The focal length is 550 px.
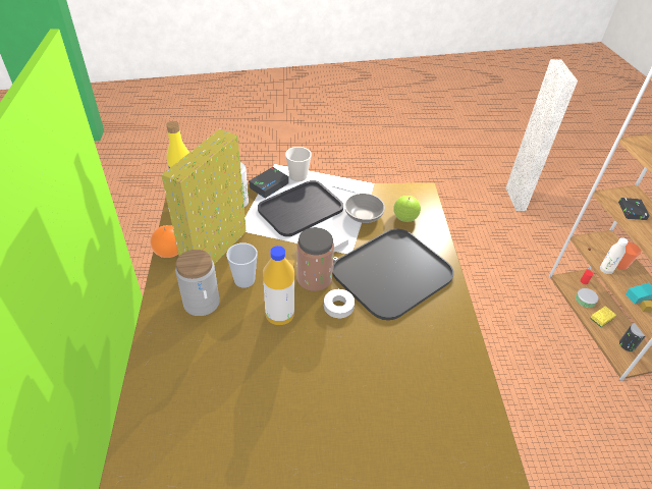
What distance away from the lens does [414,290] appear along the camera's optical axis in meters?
1.31

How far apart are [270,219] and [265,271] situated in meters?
0.34

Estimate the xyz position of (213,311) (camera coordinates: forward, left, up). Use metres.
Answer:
(1.237, 0.254, -0.150)

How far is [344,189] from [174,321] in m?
0.61

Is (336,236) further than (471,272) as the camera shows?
No

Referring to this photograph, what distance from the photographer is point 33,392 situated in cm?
109.1

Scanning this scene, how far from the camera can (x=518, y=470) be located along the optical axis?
1.01 m

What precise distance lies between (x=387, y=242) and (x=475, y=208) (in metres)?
1.49

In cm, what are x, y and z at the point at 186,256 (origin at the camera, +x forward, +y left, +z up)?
(116.9, 29.6, -2.5)

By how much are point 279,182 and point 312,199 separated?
0.10 meters

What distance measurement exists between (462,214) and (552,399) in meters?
1.03

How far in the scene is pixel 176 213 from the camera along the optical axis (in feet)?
3.85

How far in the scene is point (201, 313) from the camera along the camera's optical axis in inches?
48.05

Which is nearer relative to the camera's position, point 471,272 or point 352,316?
point 352,316

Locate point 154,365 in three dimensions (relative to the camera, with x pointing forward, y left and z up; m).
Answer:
(1.140, 0.357, -0.251)

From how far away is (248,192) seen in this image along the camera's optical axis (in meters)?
1.54

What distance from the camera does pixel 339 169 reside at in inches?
116.30

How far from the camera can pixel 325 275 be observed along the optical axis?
126.4 centimetres

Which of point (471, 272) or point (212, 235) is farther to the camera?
point (471, 272)

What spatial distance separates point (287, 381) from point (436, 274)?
0.46 metres

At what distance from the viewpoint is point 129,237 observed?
2.53 meters
